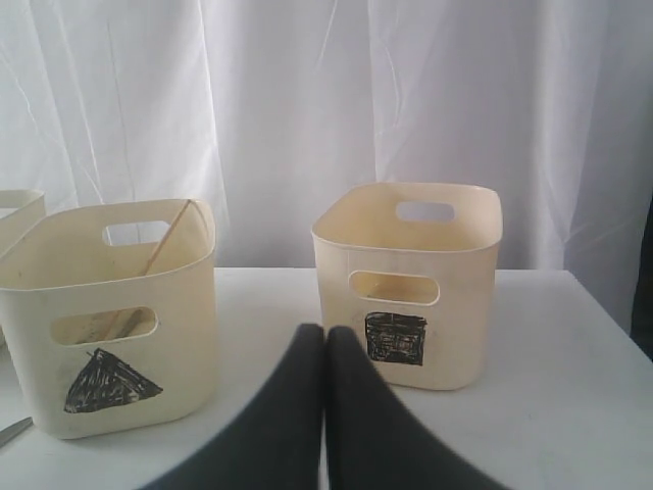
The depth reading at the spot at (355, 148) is 30 inches.
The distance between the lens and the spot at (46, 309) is 15 inches.
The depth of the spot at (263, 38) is 29 inches.
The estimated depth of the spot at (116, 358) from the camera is 16 inches.
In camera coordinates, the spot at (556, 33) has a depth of 26 inches.
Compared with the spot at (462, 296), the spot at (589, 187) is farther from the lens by 12 inches.
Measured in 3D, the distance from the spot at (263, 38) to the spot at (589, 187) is 20 inches.
